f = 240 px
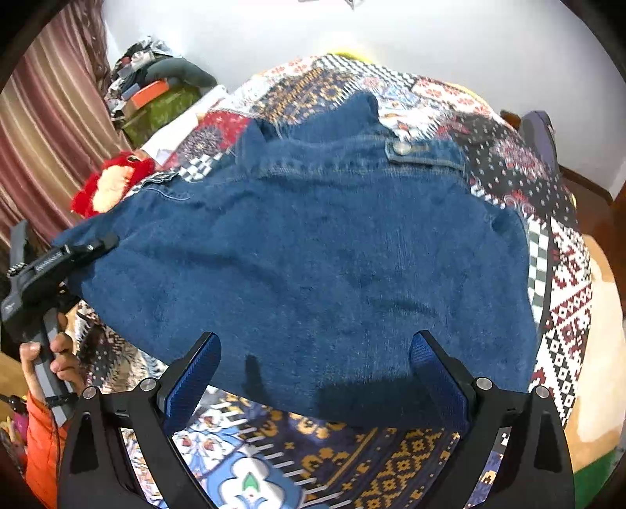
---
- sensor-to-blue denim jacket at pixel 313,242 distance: 19.0 centimetres
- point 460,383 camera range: 6.5 centimetres
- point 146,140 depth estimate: 115.2 centimetres
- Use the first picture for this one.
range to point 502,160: 23.7 centimetres
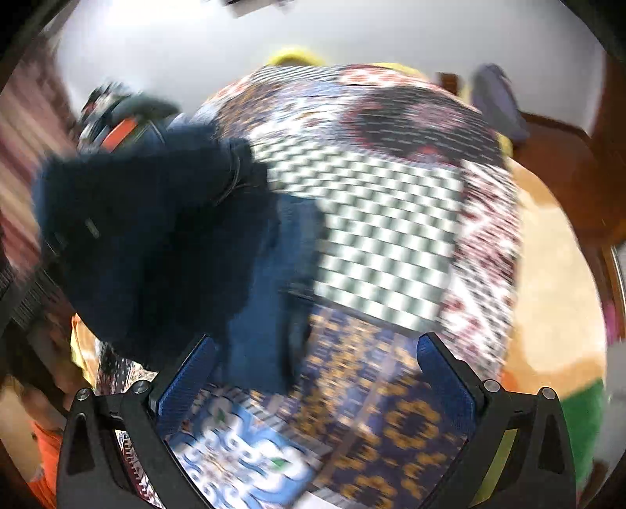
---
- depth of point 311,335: 21.8 centimetres
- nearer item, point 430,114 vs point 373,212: point 373,212
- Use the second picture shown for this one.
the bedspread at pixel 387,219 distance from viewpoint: 24.1 centimetres
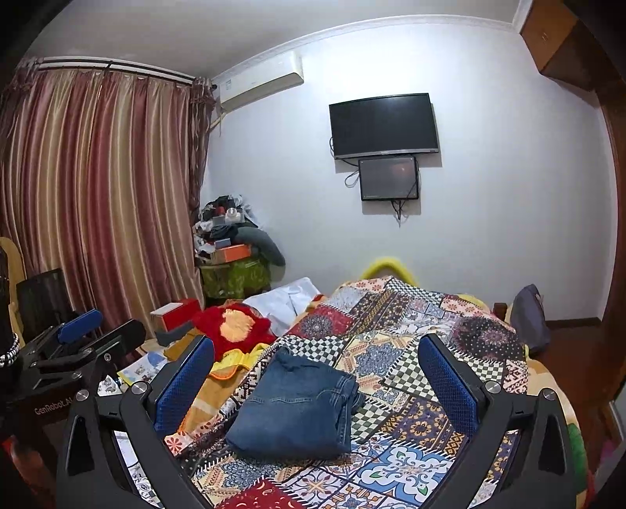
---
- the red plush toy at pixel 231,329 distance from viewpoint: 79.3 centimetres
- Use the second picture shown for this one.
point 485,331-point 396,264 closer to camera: point 485,331
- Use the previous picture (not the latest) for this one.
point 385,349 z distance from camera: 19.2 centimetres
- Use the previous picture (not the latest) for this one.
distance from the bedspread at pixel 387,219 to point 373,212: 1.8 centimetres
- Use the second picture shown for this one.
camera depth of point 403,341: 19.0 centimetres
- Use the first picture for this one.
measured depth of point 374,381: 13.6 centimetres
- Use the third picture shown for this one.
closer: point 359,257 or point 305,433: point 305,433
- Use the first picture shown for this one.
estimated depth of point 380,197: 18.0 centimetres
